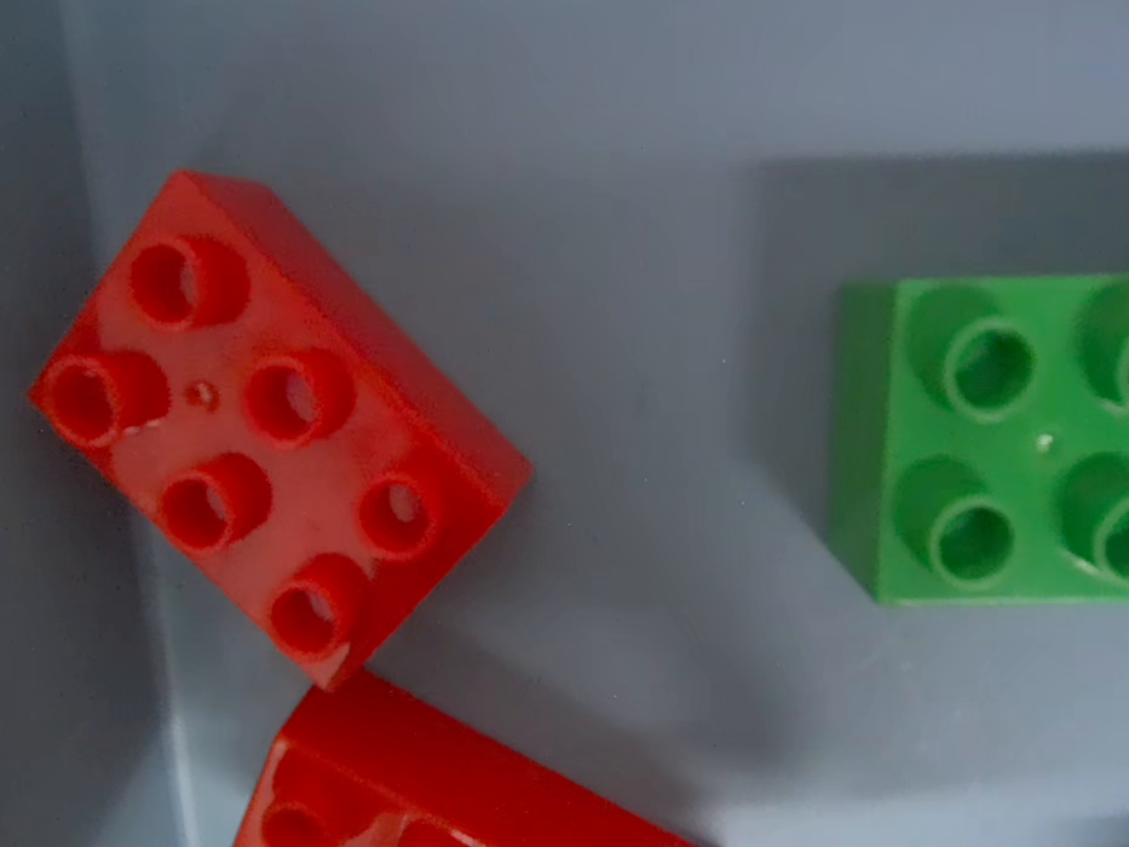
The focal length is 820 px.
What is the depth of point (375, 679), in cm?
11.8
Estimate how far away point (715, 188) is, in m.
0.100
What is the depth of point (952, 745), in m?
0.117
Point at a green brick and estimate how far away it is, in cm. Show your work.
Position in the image: (1100, 439)
Edges: (1114, 277), (1115, 600)
Apparent span = sqrt((1115 - 1114)^2 + (600 - 277)^2) = 323 px
Real span ≈ 3.1 cm
Distance = focal length * real span / apparent span = 820 * 3.1 / 323 = 7.9 cm
